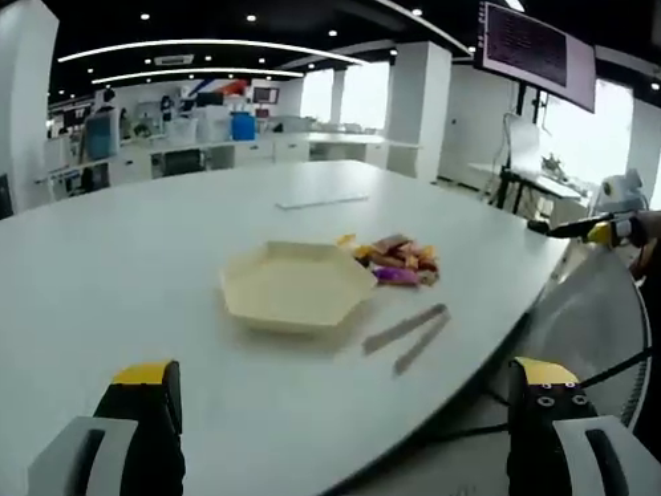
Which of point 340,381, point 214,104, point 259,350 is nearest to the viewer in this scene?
point 340,381

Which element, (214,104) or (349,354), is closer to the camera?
(349,354)

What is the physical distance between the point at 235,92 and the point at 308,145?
4315 millimetres

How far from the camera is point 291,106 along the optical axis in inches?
224.76

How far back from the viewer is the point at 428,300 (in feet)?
1.284

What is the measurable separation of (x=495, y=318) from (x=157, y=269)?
539mm

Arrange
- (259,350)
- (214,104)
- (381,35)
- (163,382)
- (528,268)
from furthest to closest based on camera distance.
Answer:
(214,104) → (381,35) → (528,268) → (259,350) → (163,382)

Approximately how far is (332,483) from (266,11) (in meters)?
4.849

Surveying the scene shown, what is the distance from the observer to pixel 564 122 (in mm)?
2916

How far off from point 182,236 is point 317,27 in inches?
198.79

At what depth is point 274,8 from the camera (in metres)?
2.968

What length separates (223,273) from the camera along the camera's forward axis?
0.370m

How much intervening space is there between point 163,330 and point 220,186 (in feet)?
2.280

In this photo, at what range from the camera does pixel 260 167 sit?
3.921 ft

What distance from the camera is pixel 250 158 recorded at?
95.10 inches

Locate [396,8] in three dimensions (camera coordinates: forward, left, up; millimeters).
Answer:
(2469, -777, 2994)

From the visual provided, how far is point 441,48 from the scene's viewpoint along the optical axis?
3.590 m

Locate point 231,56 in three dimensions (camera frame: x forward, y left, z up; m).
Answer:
(5.121, 2.371, 4.445)

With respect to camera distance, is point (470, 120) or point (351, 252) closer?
point (351, 252)

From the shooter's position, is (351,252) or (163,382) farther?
(351,252)

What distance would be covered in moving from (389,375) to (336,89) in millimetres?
6298

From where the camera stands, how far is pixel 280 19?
339.2 centimetres

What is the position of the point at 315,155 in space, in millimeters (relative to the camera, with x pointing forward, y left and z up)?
(3329, 195, 1137)
